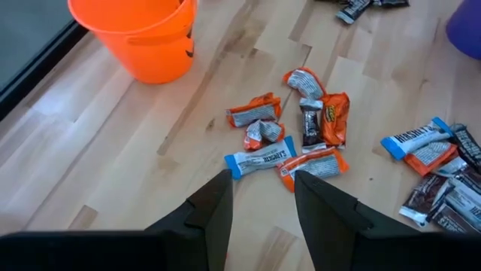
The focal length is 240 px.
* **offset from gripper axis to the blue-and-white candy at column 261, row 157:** 0.014 m to the right, then 0.074 m down.
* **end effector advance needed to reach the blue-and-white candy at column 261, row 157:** 0.186 m.
